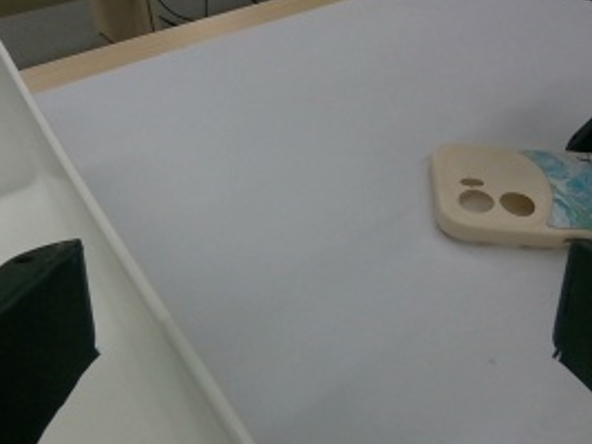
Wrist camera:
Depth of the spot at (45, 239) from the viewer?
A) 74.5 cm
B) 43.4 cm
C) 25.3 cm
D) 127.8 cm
C
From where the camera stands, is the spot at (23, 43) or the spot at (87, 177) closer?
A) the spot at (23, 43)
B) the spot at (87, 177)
B
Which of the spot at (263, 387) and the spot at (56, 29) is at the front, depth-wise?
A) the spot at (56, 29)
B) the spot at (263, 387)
B
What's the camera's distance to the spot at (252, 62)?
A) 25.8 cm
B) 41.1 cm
B
